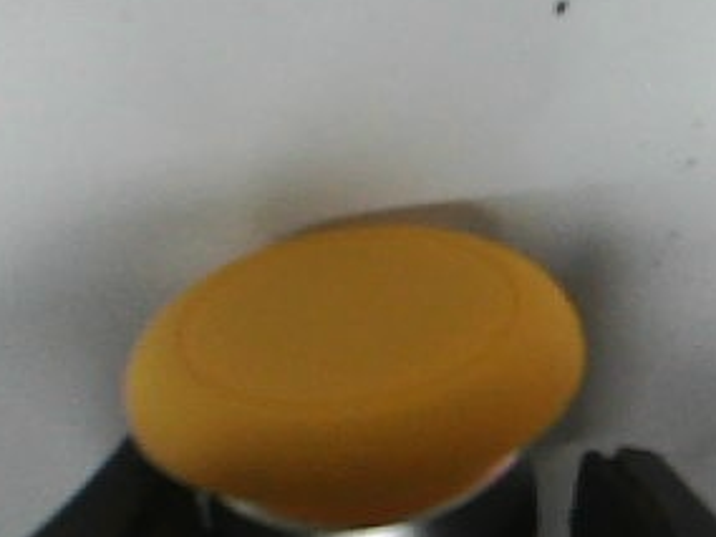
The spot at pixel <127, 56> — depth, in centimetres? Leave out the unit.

11.2

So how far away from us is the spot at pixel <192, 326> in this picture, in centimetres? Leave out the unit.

10.5

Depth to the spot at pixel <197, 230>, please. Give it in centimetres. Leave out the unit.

11.9

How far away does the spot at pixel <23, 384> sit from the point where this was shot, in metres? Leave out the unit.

0.123

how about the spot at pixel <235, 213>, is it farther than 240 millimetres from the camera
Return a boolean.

False

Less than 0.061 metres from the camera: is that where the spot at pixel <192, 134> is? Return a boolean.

False

